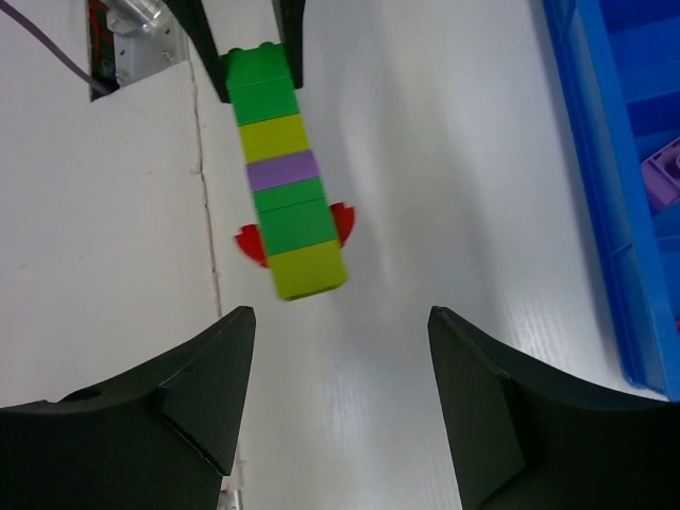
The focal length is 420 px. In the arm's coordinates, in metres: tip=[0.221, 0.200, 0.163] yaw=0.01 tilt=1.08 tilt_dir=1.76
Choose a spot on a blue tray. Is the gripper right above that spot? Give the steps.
Blue tray: at (641, 77)
Going straight down, the gripper lands at: (414, 332)
Offset right in the picture ≈ 0.169 m
Offset up in the picture ≈ 0.175 m
Picture right, in the arm's axes = (cos(yaw), sin(yaw)) = (cos(0.01), sin(0.01)) = (1.000, 0.010)
Picture up, in the arm's axes = (-sin(yaw), cos(yaw)) = (-0.010, 1.000)
Move = offset right · picture right + offset up · picture up = 0.169 · (1.000, 0.010) + 0.175 · (-0.010, 1.000) = (0.167, 0.177) m
Target = tip + move = (0.221, 0.200) + (0.167, 0.177) = (0.388, 0.377) m
Distance to move = √(0.167² + 0.177²) = 0.243 m
Lined up (within 0.02 m)? 0.243 ≥ 0.02, so no
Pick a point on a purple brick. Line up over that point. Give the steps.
Purple brick: at (289, 169)
Going straight down, the gripper lands at: (414, 332)
Offset right in the picture ≈ -0.029 m
Offset up in the picture ≈ 0.068 m
Picture right, in the arm's axes = (cos(yaw), sin(yaw)) = (cos(0.01), sin(0.01)) = (1.000, 0.010)
Picture up, in the arm's axes = (-sin(yaw), cos(yaw)) = (-0.010, 1.000)
Move = offset right · picture right + offset up · picture up = -0.029 · (1.000, 0.010) + 0.068 · (-0.010, 1.000) = (-0.030, 0.068) m
Target = tip + move = (0.221, 0.200) + (-0.030, 0.068) = (0.191, 0.268) m
Distance to move = √((-0.030)² + 0.068²) = 0.074 m
Already lined up (within 0.02 m)? 0.074 ≥ 0.02, so no
